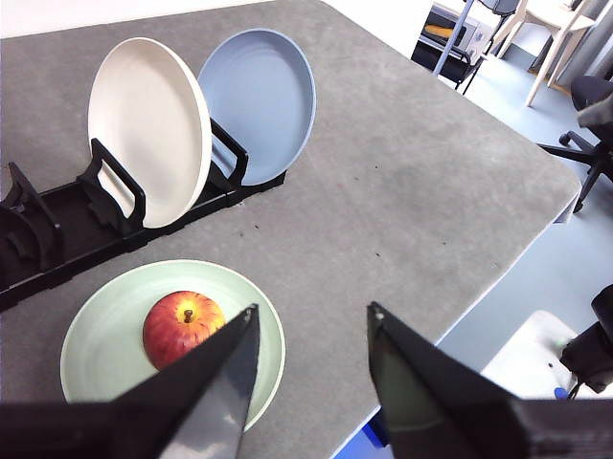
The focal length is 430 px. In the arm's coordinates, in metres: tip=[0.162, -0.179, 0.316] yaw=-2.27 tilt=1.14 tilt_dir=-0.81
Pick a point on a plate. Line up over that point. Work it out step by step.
Plate: pixel (105, 344)
Where the gripper would land: below the image
Offset right in the image ≈ -0.132 m
Offset up in the image ≈ 0.137 m
Image right, in the arm's axes = (cos(yaw), sin(yaw)) = (cos(-2.27), sin(-2.27)) = (-0.644, -0.765)
Image up, in the arm's axes = (-sin(yaw), cos(yaw)) = (0.765, -0.644)
Move = offset right × image right + offset up × image up = -0.132 × (-0.644, -0.765) + 0.137 × (0.765, -0.644) = (0.190, 0.013) m
New position = tip + move = (0.162, -0.179) + (0.190, 0.013) = (0.352, -0.166) m
Length of the move = √(0.190² + 0.013²) = 0.190 m
Lined up before the move (within 0.02 m)? 0.190 ≥ 0.02, so no
